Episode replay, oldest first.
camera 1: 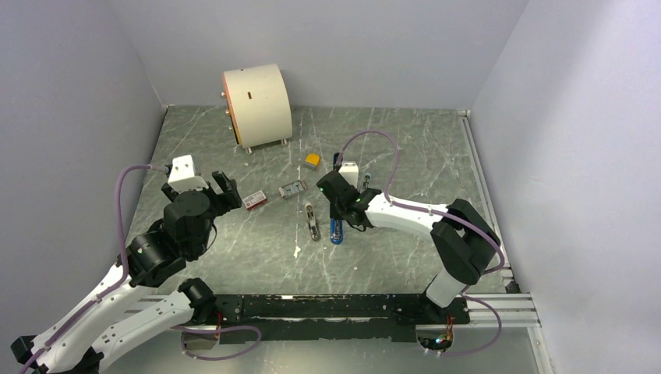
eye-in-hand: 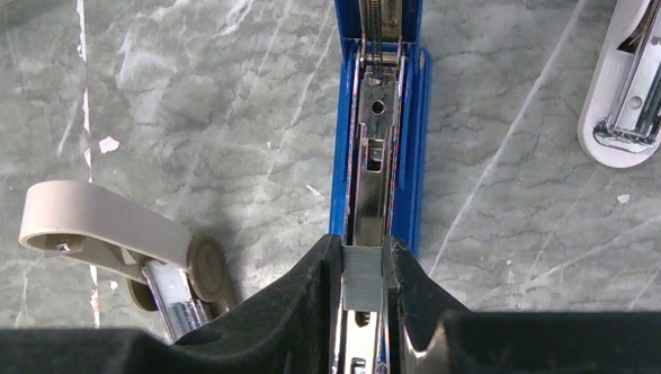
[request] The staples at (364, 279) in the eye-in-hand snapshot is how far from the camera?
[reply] 157 mm.
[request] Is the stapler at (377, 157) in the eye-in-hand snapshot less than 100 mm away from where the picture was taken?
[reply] No.
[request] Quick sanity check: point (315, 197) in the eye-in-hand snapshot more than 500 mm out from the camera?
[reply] No.
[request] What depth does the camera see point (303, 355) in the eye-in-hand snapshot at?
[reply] 82 mm.
